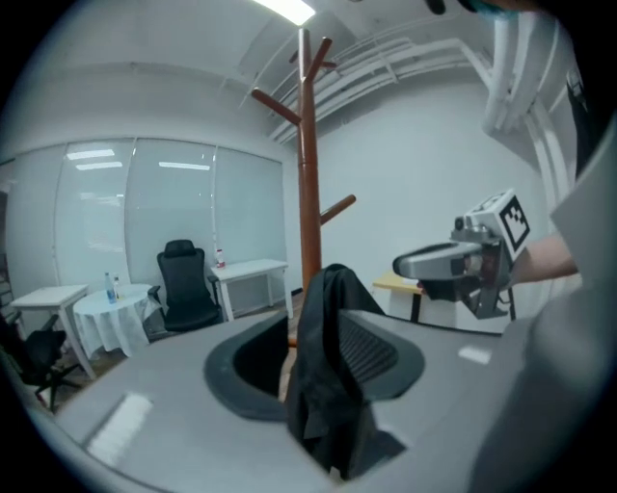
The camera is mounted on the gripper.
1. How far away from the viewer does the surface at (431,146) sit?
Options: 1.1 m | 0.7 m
1.1 m
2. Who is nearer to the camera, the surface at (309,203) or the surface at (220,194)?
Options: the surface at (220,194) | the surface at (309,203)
the surface at (309,203)
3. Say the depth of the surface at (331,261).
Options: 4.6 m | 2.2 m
2.2 m
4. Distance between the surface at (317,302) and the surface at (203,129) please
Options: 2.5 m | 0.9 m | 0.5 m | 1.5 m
2.5 m
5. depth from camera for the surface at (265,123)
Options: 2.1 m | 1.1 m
2.1 m
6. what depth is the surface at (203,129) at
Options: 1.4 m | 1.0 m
1.4 m
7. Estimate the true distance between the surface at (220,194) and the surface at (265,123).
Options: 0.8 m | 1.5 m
1.5 m
